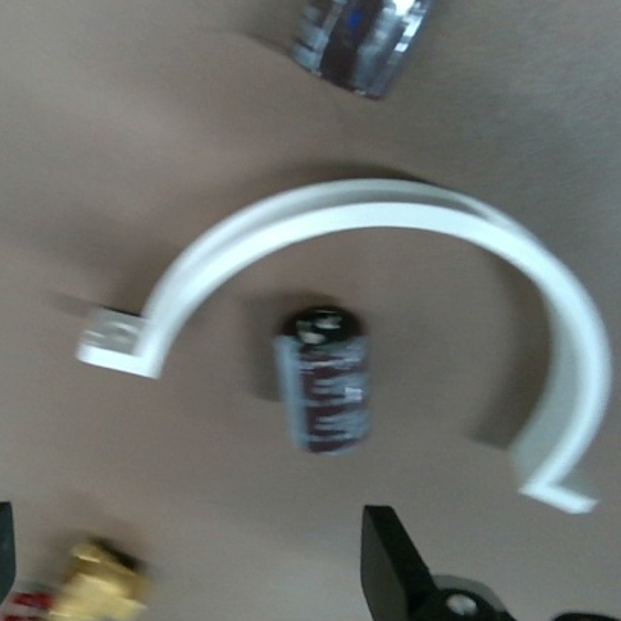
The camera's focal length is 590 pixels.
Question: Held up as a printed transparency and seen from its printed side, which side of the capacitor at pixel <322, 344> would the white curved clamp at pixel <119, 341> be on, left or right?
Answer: left

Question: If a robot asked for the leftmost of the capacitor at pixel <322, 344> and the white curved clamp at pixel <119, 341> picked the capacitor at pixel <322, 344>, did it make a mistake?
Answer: yes

